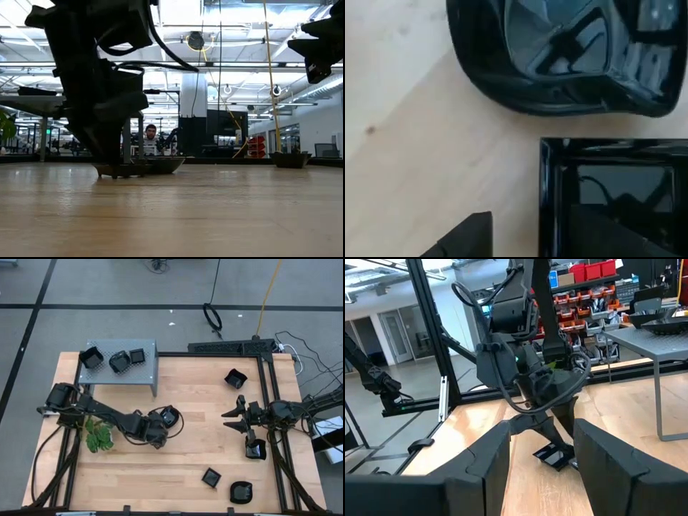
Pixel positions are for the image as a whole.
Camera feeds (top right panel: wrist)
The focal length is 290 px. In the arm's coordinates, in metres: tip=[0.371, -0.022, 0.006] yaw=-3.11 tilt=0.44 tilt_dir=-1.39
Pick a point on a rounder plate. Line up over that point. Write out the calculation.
Rounder plate: at (572, 49)
Going straight down, the gripper lands at: (527, 211)
Offset right in the picture ~ 0.017 m
Offset up in the picture ~ 0.061 m
Picture right, in the arm's axes = (cos(yaw), sin(yaw)) = (cos(-3.11), sin(-3.11)) = (-1.000, -0.032)
Picture up, in the arm's axes = (-sin(yaw), cos(yaw)) = (0.032, -1.000)
Move = offset right * picture right + offset up * picture up = 0.017 * (-1.000, -0.032) + 0.061 * (0.032, -1.000) = (-0.015, -0.062) m
Target = tip + move = (0.371, -0.022) + (-0.015, -0.062) = (0.356, -0.084) m
Length of the move = sqrt((-0.015)**2 + (-0.062)**2) = 0.064 m
Already lined up (within 0.02 m)? 0.064 >= 0.02, so no
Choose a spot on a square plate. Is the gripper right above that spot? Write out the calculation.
Square plate: at (629, 194)
Going straight down, the gripper lands at: (527, 211)
Offset right in the picture ~ 0.039 m
Offset up in the picture ~ 0.008 m
Picture right, in the arm's axes = (cos(yaw), sin(yaw)) = (cos(-3.11), sin(-3.11)) = (-1.000, -0.032)
Picture up, in the arm's axes = (-sin(yaw), cos(yaw)) = (0.032, -1.000)
Move = offset right * picture right + offset up * picture up = 0.039 * (-1.000, -0.032) + 0.008 * (0.032, -1.000) = (-0.039, -0.009) m
Target = tip + move = (0.371, -0.022) + (-0.039, -0.009) = (0.332, -0.031) m
Length of the move = sqrt((-0.039)**2 + (-0.009)**2) = 0.040 m
Lined up (within 0.02 m)? 0.040 >= 0.02, so no
